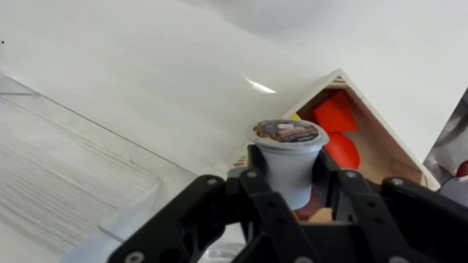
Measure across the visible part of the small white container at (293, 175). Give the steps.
Physical size ≈ 3.6 cm
Edge pixels: (267, 171), (326, 143)
Size in the image = sqrt((326 - 267)^2 + (171 - 143)^2) = 65 px
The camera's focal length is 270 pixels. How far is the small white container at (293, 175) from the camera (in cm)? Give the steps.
Distance = focal length * physical size / size in the image = 270 * 3.6 / 65 = 15.0 cm
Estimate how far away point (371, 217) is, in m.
0.090
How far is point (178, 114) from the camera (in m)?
0.312
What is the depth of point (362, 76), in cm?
28.1
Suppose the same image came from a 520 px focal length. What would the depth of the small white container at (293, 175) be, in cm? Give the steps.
Distance = focal length * physical size / size in the image = 520 * 3.6 / 65 = 28.8 cm
